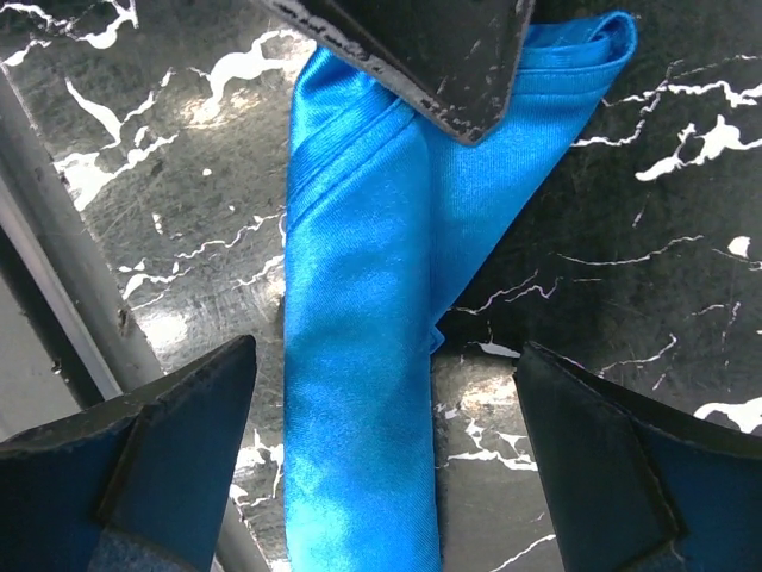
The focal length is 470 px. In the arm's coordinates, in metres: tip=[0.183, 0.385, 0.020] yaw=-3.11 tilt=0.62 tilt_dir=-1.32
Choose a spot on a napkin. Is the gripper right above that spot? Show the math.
Napkin: pixel (358, 381)
Where the gripper would land: (380, 351)
Offset right in the picture ≈ -0.002 m
Offset up in the picture ≈ -0.001 m
Picture right, in the arm's axes = (cos(yaw), sin(yaw)) = (cos(-3.11), sin(-3.11)) = (-1.000, -0.032)
Picture up, in the arm's axes = (-sin(yaw), cos(yaw)) = (0.032, -1.000)
Move = offset right × picture right + offset up × picture up = -0.002 × (-1.000, -0.032) + (-0.001) × (0.032, -1.000) = (0.002, 0.001) m
Goal = tip + move = (0.183, 0.385) + (0.002, 0.001) = (0.185, 0.386) m
Distance to move = √(0.002² + 0.001²) = 0.002 m
Lined up (within 0.02 m)? 0.002 < 0.02, so yes
